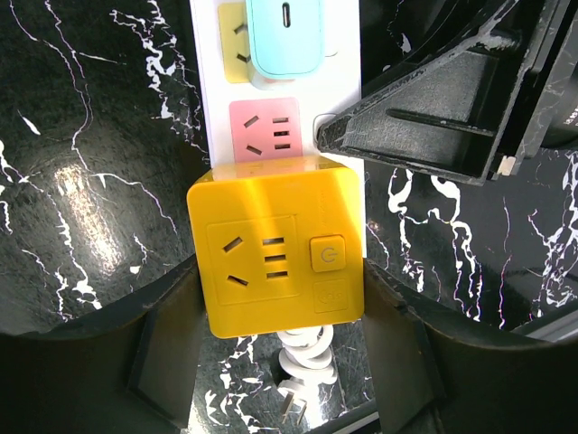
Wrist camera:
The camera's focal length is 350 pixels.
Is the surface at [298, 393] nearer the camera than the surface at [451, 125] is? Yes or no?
no
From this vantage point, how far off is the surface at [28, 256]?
19.8 cm
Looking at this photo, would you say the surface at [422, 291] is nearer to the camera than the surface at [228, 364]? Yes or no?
no
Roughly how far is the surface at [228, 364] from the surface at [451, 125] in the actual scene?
21.7 cm
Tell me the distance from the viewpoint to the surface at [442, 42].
19.5 cm
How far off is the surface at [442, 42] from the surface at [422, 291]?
19.4 cm
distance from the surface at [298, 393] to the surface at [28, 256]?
20.2 cm
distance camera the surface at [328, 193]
12.0 cm
